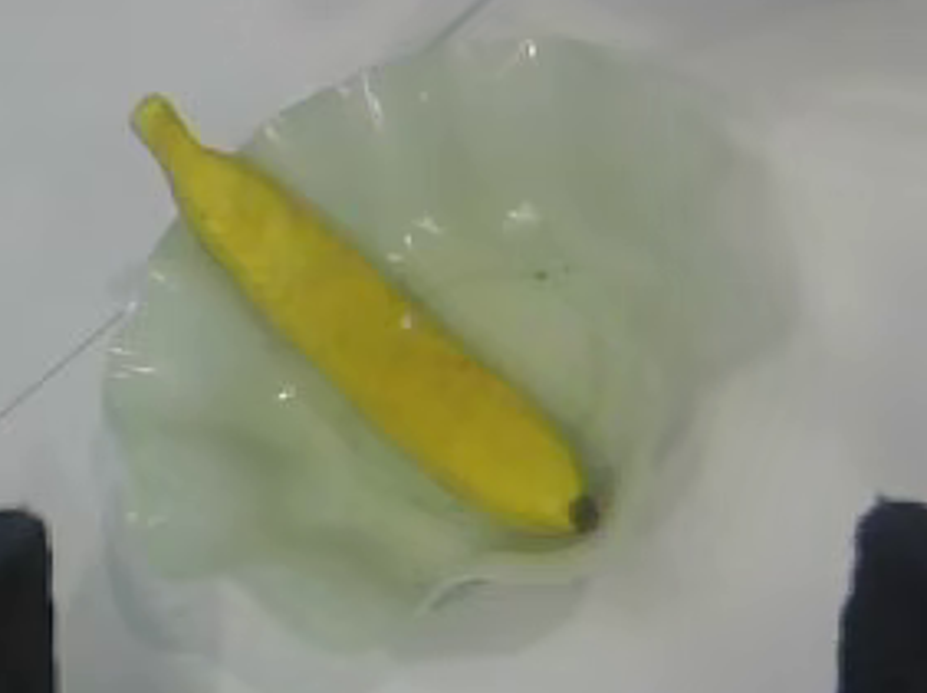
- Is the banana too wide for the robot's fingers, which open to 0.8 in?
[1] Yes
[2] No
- [1] Yes
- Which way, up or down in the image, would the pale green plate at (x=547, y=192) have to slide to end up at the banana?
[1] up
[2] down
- [2] down
